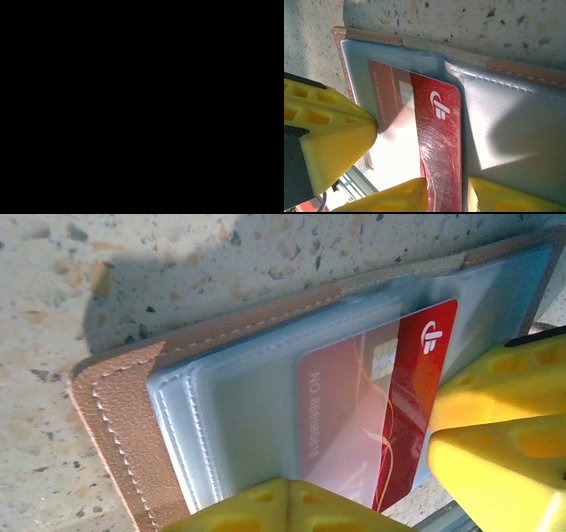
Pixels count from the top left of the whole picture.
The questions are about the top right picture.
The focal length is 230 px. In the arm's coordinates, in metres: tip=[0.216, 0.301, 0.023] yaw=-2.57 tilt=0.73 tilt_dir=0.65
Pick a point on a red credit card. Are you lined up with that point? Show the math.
Red credit card: at (443, 136)
Spot straight below the gripper: (454, 182)
Error right in the image ≈ -0.006 m
Error up in the image ≈ 0.020 m
Image right, in the arm's axes = (cos(yaw), sin(yaw)) = (cos(-2.57), sin(-2.57)) = (-0.841, -0.541)
Image up, in the arm's axes = (-sin(yaw), cos(yaw)) = (0.541, -0.841)
Move = error right * image right + error up * image up = -0.006 * (-0.841, -0.541) + 0.020 * (0.541, -0.841) = (0.016, -0.014) m
Goal = tip + move = (0.216, 0.301) + (0.016, -0.014) = (0.232, 0.287) m
Distance to move = sqrt(0.016^2 + (-0.014)^2) = 0.021 m
Lined up (within 0.02 m)? 0.021 >= 0.02, so no
